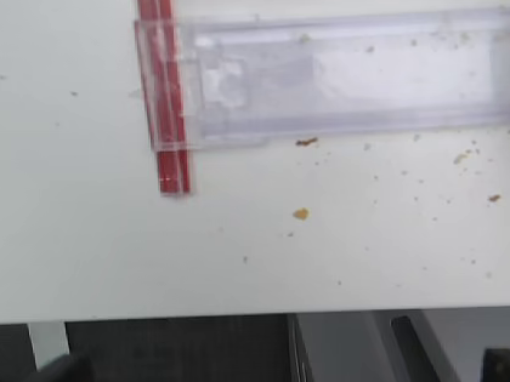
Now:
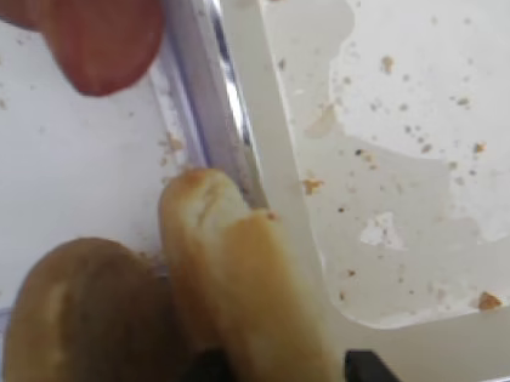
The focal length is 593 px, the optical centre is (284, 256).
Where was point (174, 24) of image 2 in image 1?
out of view
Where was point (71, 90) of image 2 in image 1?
out of view
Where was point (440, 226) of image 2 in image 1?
out of view
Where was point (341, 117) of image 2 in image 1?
out of view
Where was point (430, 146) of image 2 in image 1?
out of view
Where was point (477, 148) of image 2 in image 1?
out of view
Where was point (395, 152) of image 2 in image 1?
out of view
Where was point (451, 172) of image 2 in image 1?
out of view
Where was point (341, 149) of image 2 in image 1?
out of view
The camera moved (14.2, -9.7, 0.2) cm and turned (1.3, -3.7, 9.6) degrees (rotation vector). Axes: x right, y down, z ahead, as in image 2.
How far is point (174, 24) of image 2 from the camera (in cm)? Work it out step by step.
Same point in image 1: out of view, so can't triangulate
Depth by eye: about 15.1 cm
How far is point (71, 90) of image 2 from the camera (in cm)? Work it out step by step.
Same point in image 1: out of view, so can't triangulate
Depth by eye: about 15.7 cm
